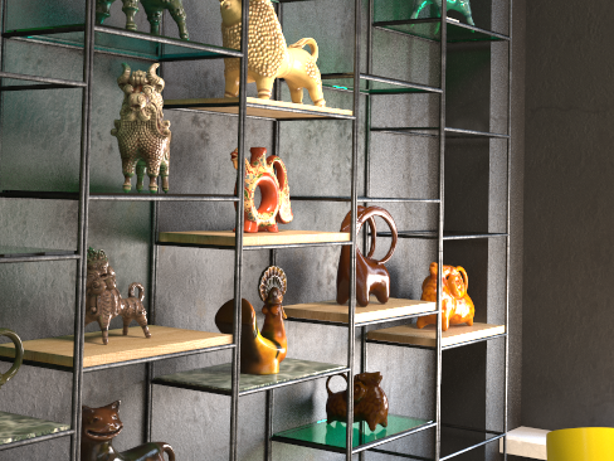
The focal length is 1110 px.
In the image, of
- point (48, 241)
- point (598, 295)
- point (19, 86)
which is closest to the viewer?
point (19, 86)

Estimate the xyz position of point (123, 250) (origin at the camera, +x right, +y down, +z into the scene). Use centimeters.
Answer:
(-44, 5, 267)

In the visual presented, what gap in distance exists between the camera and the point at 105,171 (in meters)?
2.60

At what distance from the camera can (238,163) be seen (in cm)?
258

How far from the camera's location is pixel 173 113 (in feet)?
9.15

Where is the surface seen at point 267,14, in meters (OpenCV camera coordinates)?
(-0.10, -0.54, 2.74)

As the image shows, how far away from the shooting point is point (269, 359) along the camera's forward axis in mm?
2837

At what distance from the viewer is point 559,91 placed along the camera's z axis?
4.05 metres

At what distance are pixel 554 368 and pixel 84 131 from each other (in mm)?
2431

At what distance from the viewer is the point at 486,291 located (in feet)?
12.8

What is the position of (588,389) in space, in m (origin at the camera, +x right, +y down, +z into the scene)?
(1.00, 0.56, 4.02)

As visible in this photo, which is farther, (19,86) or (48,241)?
(48,241)

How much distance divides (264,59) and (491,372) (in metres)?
1.69

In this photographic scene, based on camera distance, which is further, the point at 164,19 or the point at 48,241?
the point at 164,19

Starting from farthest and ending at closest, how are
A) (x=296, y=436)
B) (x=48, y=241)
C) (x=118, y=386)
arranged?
(x=296, y=436) → (x=118, y=386) → (x=48, y=241)

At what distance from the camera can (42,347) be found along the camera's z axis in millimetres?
2340

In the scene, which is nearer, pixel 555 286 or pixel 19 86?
pixel 19 86

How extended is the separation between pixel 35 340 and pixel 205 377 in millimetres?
504

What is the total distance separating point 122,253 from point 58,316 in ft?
0.78

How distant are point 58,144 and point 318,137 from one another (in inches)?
41.1

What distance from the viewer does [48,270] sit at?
2476 millimetres

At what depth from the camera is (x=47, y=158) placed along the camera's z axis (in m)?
2.45

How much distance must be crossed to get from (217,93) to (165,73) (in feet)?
0.68
